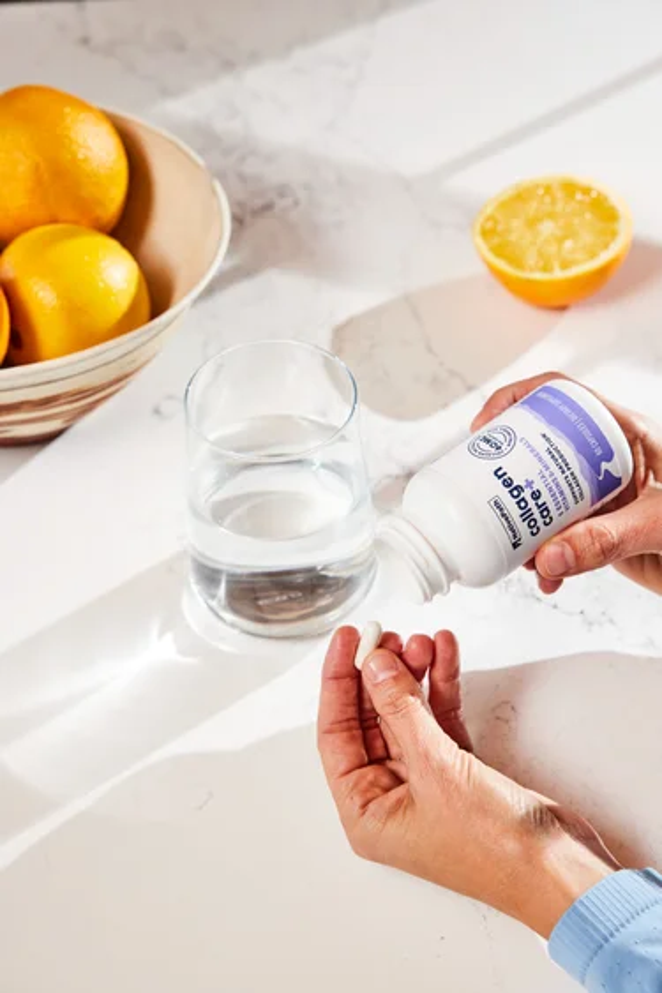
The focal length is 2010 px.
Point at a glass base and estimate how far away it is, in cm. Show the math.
Position in the image: (278, 600)
Endpoints: (188, 607), (369, 589)
Span in pixels = √((369 − 188)² + (607 − 589)²) = 182 px
Real span ≈ 8.2 cm
Depth = focal length × real span ÷ span in pixels = 2010 × 8.2 ÷ 182 = 90.6 cm
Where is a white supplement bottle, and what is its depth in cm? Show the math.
Position in the image: (509, 489)
Endpoints: (406, 561), (613, 417)
Span in pixels = √((613 − 406)² + (561 − 417)²) = 252 px
Real span ≈ 10.3 cm
Depth = focal length × real span ÷ span in pixels = 2010 × 10.3 ÷ 252 = 82.2 cm
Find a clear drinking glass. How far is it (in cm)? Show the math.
Position in the image: (278, 489)
Endpoints: (267, 341), (288, 634)
Span in pixels = √((288 − 267)² + (634 − 341)²) = 294 px
Real span ≈ 13.2 cm
Depth = focal length × real span ÷ span in pixels = 2010 × 13.2 ÷ 294 = 90.2 cm
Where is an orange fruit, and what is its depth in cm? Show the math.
Position in the image: (553, 238)
Endpoints: (475, 244), (631, 233)
Span in pixels = √((631 − 475)² + (244 − 233)²) = 156 px
Real span ≈ 8.1 cm
Depth = focal length × real span ÷ span in pixels = 2010 × 8.1 ÷ 156 = 104.4 cm
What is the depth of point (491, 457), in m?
0.822
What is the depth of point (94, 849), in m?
0.842
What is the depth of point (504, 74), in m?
1.203
